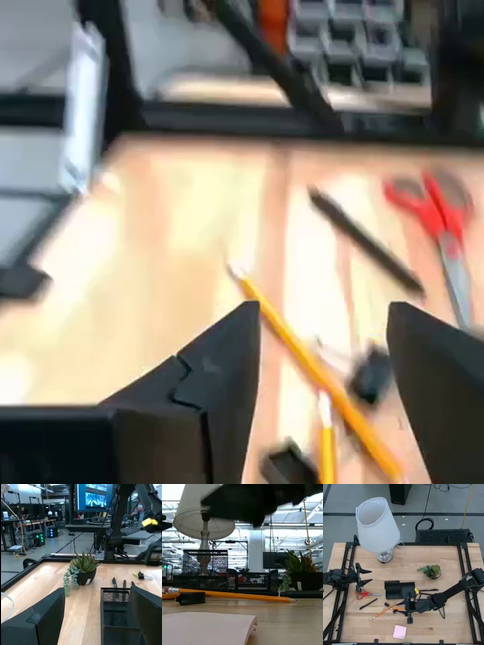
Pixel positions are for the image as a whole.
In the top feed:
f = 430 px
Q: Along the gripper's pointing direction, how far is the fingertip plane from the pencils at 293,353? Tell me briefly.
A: About 4.7 inches along the axis.
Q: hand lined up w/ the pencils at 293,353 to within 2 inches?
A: no
